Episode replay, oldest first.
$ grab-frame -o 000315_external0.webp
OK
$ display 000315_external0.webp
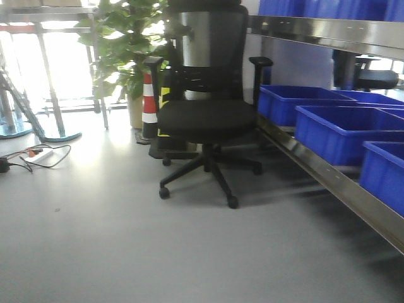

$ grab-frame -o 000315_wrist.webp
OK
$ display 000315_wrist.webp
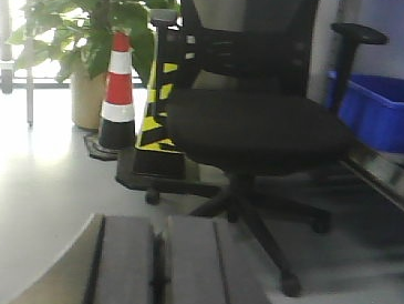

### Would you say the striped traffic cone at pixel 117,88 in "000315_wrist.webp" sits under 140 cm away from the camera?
Nope

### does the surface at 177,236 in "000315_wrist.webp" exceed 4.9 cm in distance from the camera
Yep

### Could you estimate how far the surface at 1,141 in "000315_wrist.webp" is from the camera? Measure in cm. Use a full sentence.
From where the picture was taken, the surface at 1,141 in "000315_wrist.webp" is about 227 cm away.

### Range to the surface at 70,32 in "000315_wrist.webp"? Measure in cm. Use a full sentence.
The surface at 70,32 in "000315_wrist.webp" appears at a camera distance of 224 cm.

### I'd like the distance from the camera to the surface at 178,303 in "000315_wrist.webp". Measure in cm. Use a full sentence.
The surface at 178,303 in "000315_wrist.webp" has a depth from the camera of 9 cm.

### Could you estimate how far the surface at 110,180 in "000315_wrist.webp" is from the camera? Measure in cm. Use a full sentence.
Measured from the camera, the surface at 110,180 in "000315_wrist.webp" is 203 cm away.

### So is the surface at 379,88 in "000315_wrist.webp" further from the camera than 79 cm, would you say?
Yep

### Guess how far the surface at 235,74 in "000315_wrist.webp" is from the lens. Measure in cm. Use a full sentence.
The range from the camera to the surface at 235,74 in "000315_wrist.webp" is 178 cm.

